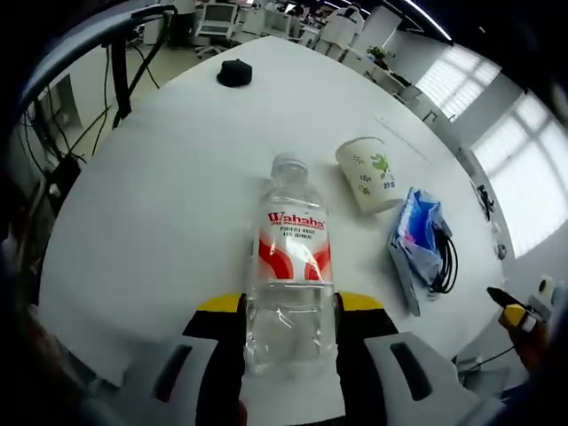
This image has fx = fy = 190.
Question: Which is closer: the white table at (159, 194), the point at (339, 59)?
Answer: the white table at (159, 194)

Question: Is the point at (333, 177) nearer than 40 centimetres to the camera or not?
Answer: yes

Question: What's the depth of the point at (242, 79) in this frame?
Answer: 25.5 centimetres

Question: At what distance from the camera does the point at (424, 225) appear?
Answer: 21.9 centimetres

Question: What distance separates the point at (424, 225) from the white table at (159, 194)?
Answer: 32.5 centimetres

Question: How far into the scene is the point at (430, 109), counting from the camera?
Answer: 213.9 centimetres

